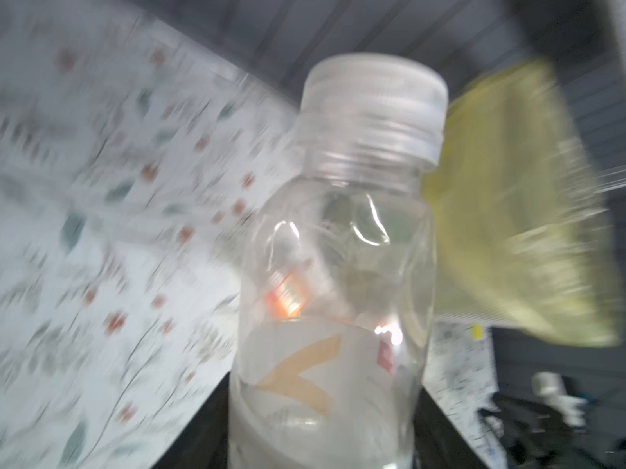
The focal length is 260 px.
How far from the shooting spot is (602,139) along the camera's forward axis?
524mm

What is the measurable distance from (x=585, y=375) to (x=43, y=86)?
1.026 m

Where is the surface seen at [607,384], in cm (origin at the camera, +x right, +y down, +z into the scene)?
(62.6, 29.8, 54.9)

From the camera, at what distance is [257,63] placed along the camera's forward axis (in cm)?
42.9

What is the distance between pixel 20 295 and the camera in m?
0.226

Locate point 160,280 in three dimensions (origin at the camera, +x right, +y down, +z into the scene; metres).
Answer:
(-0.165, 0.047, 0.287)

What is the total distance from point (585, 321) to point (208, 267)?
35.7cm

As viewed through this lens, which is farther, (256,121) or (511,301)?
(256,121)

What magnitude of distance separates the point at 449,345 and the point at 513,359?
0.267 meters

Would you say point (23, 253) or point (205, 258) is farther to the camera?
point (205, 258)

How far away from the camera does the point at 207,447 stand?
0.068 m

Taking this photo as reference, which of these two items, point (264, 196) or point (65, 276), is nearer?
point (65, 276)

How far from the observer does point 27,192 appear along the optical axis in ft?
0.791

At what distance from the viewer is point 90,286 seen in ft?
0.830

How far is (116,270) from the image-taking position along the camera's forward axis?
267 millimetres

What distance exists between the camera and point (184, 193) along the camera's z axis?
319 millimetres

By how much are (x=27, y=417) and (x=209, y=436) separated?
265mm

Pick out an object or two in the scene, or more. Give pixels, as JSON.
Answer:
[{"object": "clear bottle", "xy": [339, 264]}]
